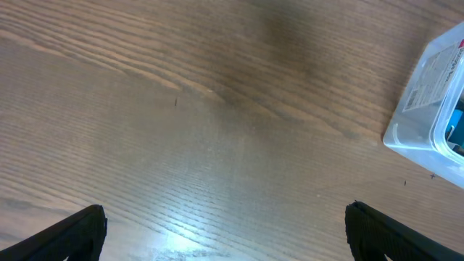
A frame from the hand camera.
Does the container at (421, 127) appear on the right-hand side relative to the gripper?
yes
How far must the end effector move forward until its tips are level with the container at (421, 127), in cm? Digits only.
15.1
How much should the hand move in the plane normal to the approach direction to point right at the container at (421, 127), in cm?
right by 19.8, down by 3.2
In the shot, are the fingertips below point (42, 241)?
no
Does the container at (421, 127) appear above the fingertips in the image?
yes
